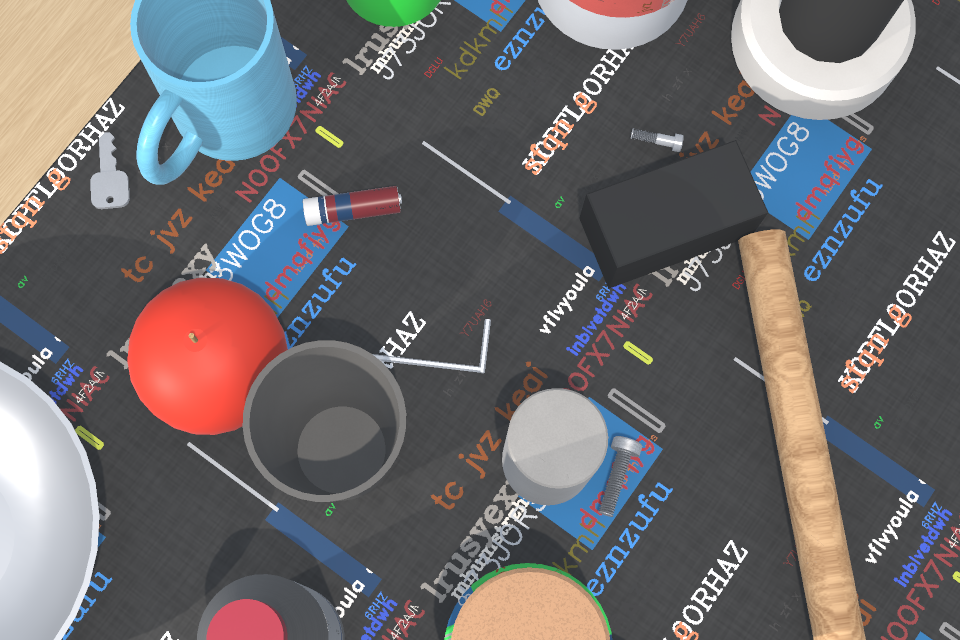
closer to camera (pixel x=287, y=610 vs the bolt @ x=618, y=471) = pixel x=287, y=610
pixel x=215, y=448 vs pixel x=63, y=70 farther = pixel x=63, y=70
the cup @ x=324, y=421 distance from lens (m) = 0.715
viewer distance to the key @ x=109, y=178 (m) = 0.744
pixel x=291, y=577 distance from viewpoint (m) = 0.700
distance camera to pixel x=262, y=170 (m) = 0.749
